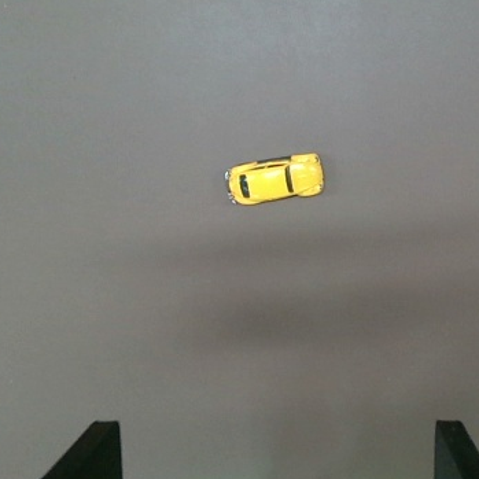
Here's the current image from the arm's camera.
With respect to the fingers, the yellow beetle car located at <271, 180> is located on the left.
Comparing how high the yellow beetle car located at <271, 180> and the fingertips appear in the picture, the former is higher.
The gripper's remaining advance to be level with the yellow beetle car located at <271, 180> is 42.6 centimetres.
